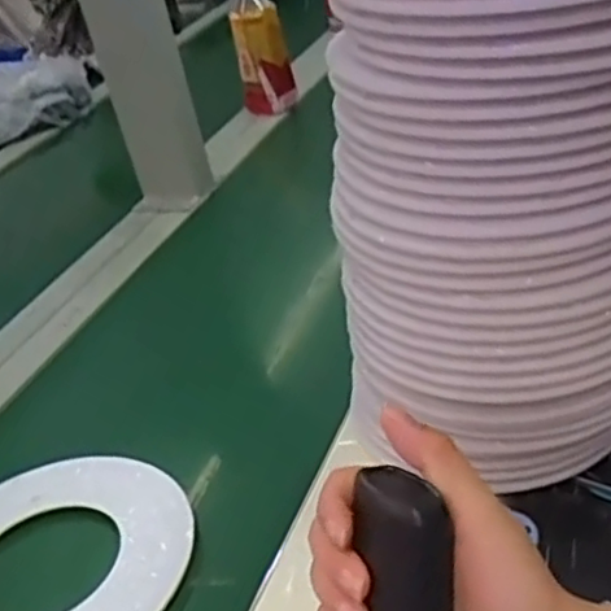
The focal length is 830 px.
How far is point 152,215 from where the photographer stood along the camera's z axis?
986 millimetres

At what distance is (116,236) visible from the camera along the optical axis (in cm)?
93.4

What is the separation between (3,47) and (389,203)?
179.9cm

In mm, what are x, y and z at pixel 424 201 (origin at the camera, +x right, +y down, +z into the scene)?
(71, -61, 494)

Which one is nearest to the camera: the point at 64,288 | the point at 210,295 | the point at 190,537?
the point at 190,537

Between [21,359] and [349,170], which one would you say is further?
[21,359]

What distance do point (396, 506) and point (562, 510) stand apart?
0.23m

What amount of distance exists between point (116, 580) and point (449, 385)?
0.789ft

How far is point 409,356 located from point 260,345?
1.481ft

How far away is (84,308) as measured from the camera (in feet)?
2.70

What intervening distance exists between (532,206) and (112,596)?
1.123ft

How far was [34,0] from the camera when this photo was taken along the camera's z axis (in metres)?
2.13

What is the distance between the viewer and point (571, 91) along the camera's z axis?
0.43 metres

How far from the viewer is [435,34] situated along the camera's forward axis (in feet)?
1.47

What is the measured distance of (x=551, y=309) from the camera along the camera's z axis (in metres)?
0.50

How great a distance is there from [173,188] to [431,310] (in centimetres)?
57.8

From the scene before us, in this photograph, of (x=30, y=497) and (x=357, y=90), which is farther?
(x=30, y=497)

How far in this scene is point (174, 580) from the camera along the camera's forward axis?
0.51 m

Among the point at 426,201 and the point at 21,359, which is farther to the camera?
the point at 21,359

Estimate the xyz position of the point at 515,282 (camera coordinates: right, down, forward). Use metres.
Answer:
(0.126, -0.014, 0.496)

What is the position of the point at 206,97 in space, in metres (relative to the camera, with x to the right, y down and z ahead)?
(-0.245, -0.517, 2.136)

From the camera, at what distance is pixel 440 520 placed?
0.983 feet

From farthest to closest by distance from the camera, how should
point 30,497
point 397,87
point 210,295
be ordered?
point 210,295
point 30,497
point 397,87
